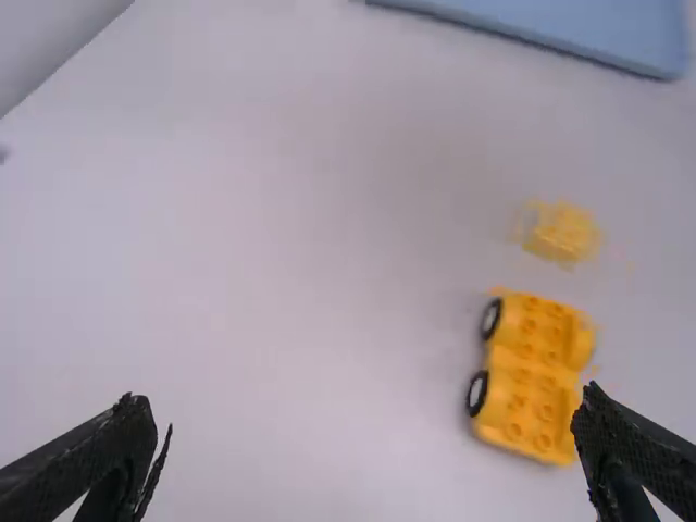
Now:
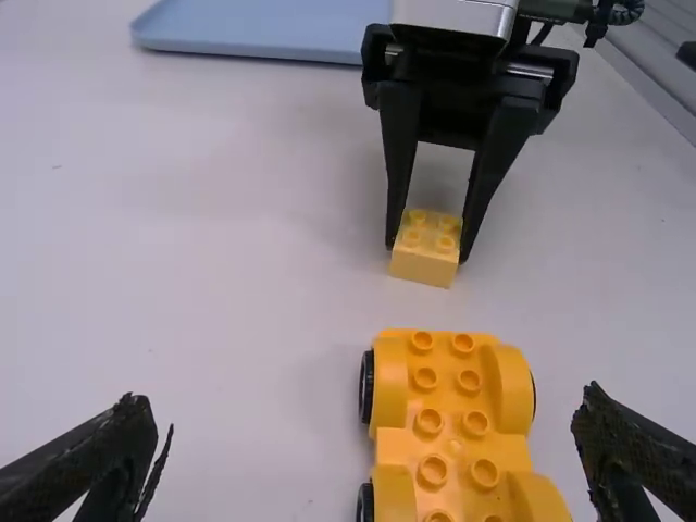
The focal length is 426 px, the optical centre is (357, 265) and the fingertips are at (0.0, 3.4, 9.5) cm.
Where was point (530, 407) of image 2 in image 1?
[587, 358]
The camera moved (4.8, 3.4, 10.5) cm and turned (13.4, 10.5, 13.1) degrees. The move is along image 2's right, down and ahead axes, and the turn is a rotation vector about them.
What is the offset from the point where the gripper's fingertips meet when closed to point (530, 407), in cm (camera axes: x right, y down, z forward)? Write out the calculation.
Same point in image 1: (587, 358)
Lens distortion: small
Corrected for the turn = (587, 358) rotated by (-13.4, -10.5, -13.1) degrees = (531, 410)
Disparity in y = 410 − 407 = 3 px, too small to triangulate
Estimated depth ≈ 14.5 cm
Right of the camera = (x − centre x) × depth ÷ focal length = (530 − 357) × 14.5 ÷ 426 = 5.9 cm
Down from the camera = (y − centre y) × depth ÷ focal length = (407 − 265) × 14.5 ÷ 426 = 4.8 cm
From the fingertips = (right, down, depth) − fingertips = (5.9, 4.8, 14.5) − (0.0, 3.4, 9.5) = (5.9, 1.4, 5.0) cm
Would closing now pinch that exact spot? no
